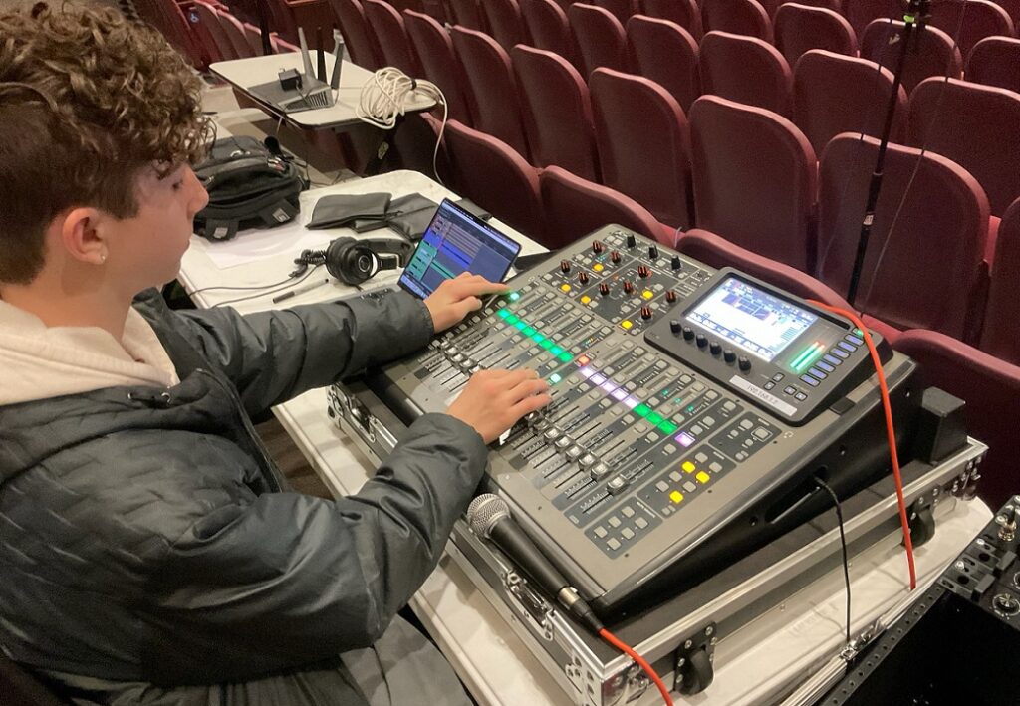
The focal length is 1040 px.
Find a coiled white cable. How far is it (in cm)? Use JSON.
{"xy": [396, 101], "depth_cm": 275.3}
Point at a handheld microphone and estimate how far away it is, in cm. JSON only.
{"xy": [525, 554], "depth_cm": 119.6}
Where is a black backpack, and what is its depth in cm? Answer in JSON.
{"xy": [246, 188], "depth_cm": 222.1}
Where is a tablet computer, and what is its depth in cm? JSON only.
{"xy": [457, 251], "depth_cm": 171.6}
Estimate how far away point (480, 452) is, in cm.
129.9
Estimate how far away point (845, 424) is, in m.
1.227
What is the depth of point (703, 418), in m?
1.280
